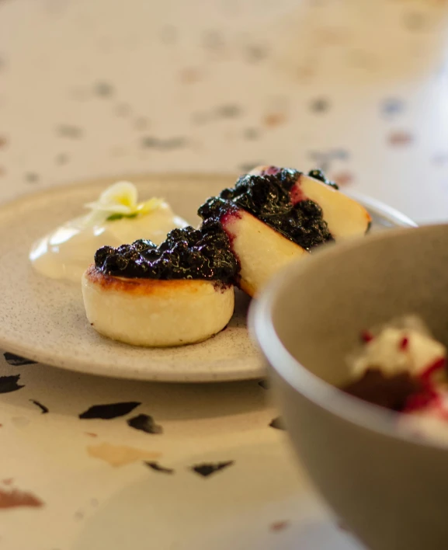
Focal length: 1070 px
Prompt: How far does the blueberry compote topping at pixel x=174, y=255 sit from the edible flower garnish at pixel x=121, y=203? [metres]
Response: 0.084 m

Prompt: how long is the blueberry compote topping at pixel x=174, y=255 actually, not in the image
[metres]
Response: 0.049 m

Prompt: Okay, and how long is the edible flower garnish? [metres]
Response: 0.033 m

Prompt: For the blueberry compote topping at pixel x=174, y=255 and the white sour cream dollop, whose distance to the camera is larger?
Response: The white sour cream dollop

